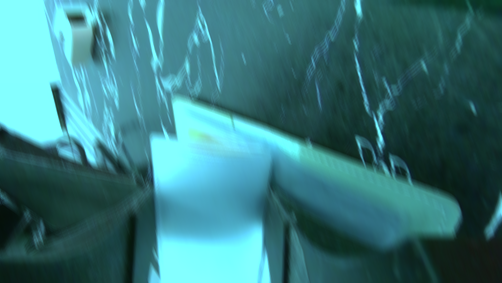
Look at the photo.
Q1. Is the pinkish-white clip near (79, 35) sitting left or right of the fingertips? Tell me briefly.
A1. Hmm, left.

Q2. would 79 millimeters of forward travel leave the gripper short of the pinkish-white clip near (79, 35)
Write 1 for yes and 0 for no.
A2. 1

